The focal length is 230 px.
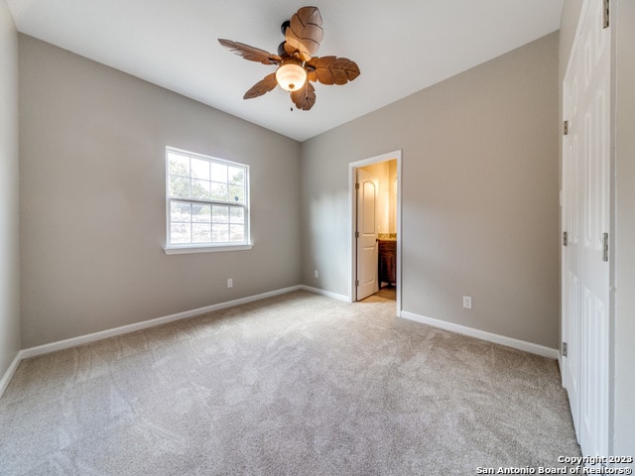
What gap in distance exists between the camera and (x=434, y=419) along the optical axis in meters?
1.34

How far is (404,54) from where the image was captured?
2146mm

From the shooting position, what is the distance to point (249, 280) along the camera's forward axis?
3561 mm

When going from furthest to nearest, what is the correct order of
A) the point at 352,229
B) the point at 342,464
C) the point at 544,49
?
the point at 352,229
the point at 544,49
the point at 342,464

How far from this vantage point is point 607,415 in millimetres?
791

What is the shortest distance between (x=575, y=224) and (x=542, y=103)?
4.45 ft

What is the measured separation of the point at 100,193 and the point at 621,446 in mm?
3636

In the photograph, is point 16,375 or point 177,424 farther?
point 16,375

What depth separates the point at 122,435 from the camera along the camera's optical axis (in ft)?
4.09

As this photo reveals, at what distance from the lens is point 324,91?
271cm

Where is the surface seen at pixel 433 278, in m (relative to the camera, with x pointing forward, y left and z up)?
(2.65, -1.30, -0.45)

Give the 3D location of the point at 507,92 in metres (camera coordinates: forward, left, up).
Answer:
(2.13, -1.73, 1.32)

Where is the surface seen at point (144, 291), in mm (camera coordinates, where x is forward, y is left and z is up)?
(2594, 1912, -586)

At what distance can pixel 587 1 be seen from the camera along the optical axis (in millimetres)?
1025

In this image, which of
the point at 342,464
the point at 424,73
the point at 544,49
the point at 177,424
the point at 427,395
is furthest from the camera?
the point at 424,73

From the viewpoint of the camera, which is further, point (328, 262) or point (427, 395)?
point (328, 262)

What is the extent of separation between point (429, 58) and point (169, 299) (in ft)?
12.3

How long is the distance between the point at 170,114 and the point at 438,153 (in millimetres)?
3099

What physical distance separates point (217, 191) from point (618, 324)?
352 centimetres

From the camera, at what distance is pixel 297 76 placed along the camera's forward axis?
1.72m

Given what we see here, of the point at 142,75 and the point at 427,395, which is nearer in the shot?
the point at 427,395

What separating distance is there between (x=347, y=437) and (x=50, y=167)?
314 cm

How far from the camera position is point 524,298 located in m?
2.08
